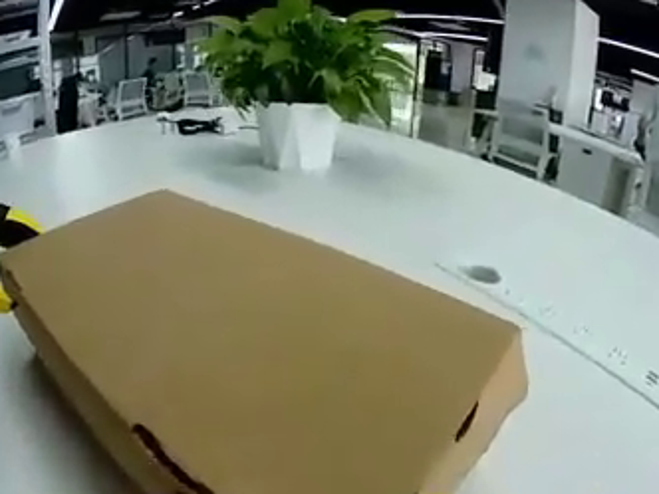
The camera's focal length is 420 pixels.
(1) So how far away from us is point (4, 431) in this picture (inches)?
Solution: 7.7
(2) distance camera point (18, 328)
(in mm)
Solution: 297
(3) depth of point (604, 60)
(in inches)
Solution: 199.4
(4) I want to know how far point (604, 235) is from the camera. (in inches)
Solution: 24.9
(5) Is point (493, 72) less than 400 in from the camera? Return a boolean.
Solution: True
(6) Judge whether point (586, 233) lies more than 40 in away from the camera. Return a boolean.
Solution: False
